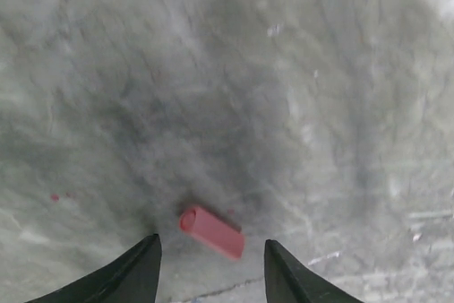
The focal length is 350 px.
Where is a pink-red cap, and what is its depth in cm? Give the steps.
Pixel: (211, 232)
Edges: (206, 244), (221, 218)
Size in pixels = sqrt((221 - 206)^2 + (244 - 218)^2) = 30 px
Real size: about 1.2 cm
Distance = focal length * real size / size in pixels = 350 * 1.2 / 30 = 14.0 cm
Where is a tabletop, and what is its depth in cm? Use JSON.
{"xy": [344, 120], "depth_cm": 12.4}
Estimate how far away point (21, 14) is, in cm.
8.4
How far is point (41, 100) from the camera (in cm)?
10.0
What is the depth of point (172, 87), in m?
0.104
